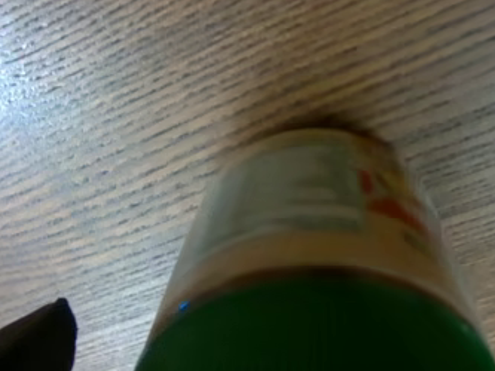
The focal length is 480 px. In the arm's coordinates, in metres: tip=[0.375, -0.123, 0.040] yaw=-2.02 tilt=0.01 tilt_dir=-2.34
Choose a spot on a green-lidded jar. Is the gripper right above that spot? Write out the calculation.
Green-lidded jar: at (317, 324)
Going straight down, the gripper lands at: (302, 200)
Gap right in the image ≈ 0.001 m
Gap up in the image ≈ 0.021 m (measured parallel to the ground, though from here the point appears below the landing spot)
Image right, in the arm's axes = (cos(yaw), sin(yaw)) = (cos(-2.02), sin(-2.02)) = (-0.434, -0.901)
Image up, in the arm's axes = (-sin(yaw), cos(yaw)) = (0.901, -0.434)
Move = gap right × image right + gap up × image up = 0.001 × (-0.434, -0.901) + 0.021 × (0.901, -0.434) = (0.018, -0.010) m
New position = tip + move = (0.375, -0.123) + (0.018, -0.010) = (0.393, -0.133) m
Distance to move = √(0.018² + (-0.010)²) = 0.021 m
Lined up (within 0.02 m)? 0.021 ≥ 0.02, so no
